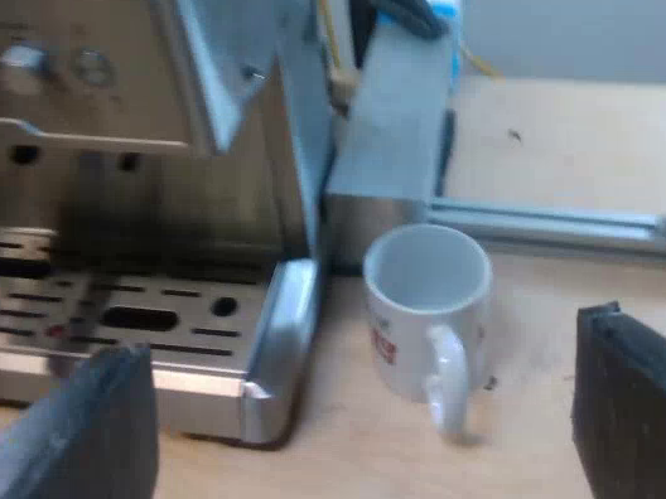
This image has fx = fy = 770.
Guess how far the espresso machine is from the lens.
[1] 37 cm [2] 18 cm [3] 77 cm [4] 8 cm
[1]
From end to end, how long is the mug?
[1] 12 cm [2] 6 cm
[1]
With the gripper opened to 10 cm, will the mug fit between the fingers?
[1] Yes [2] No
[1]
What's the camera depth reading for the drip tray?
[1] 269 cm [2] 55 cm [3] 93 cm [4] 158 cm
[2]
